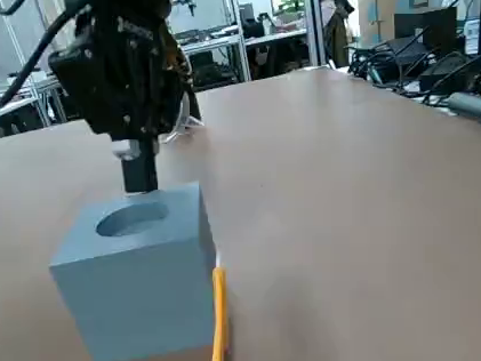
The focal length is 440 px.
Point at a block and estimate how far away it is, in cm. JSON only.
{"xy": [131, 266], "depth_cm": 25.4}
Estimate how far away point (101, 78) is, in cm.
27.4
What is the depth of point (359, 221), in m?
0.405
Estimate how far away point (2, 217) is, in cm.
62.4
